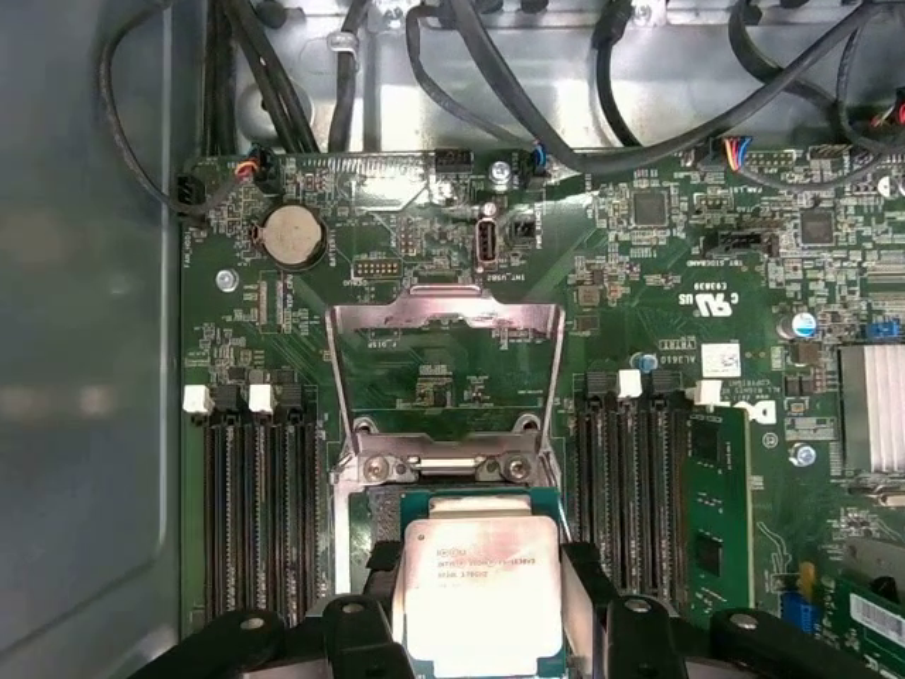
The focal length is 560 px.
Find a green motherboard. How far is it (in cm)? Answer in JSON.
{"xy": [717, 487], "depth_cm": 16.6}
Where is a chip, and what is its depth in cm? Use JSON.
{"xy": [648, 201], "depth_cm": 19.4}
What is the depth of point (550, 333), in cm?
19.0
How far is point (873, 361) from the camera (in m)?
0.18
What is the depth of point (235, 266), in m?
0.19
